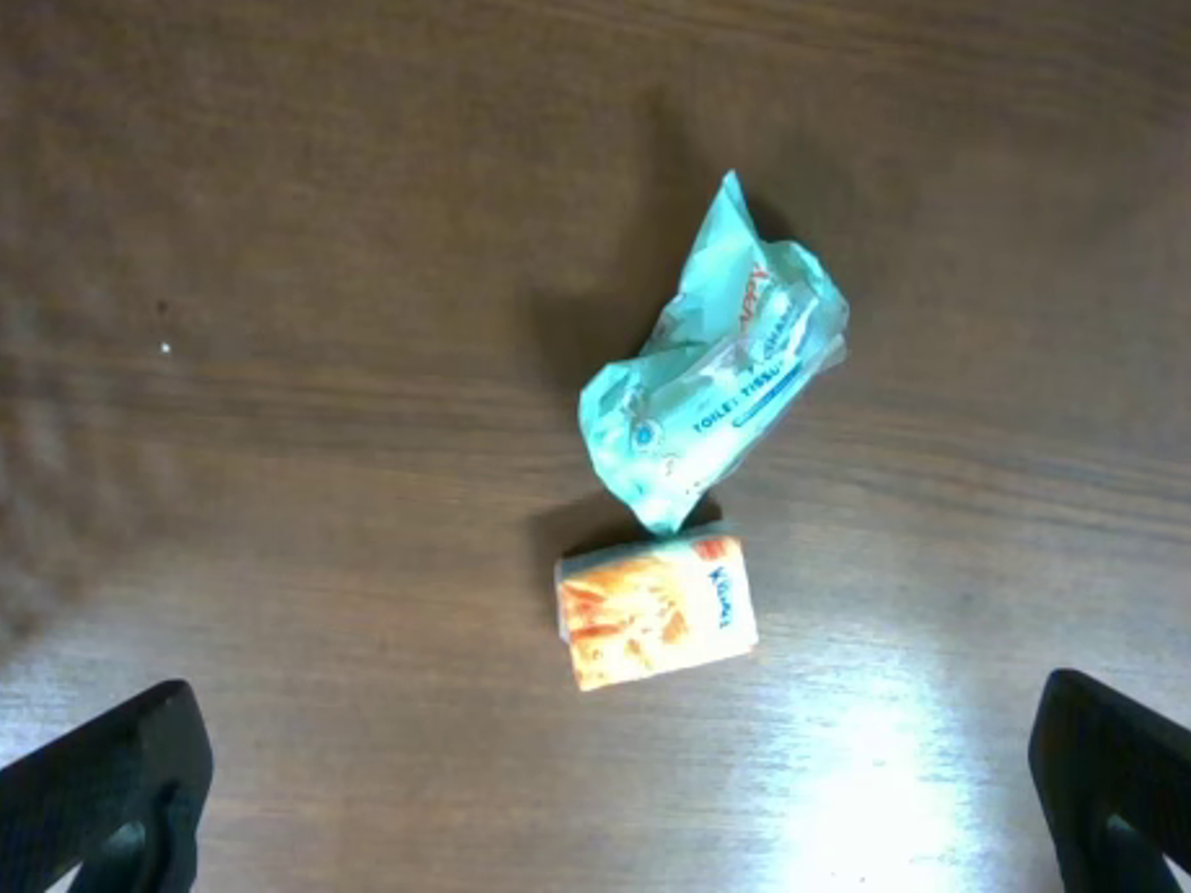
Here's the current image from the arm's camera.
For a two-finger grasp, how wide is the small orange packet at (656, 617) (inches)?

3 in wide.

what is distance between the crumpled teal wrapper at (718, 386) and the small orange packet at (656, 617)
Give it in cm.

roughly 10 cm

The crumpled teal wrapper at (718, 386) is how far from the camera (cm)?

Looks like 29 cm.

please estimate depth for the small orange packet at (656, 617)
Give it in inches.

That's 13 in.

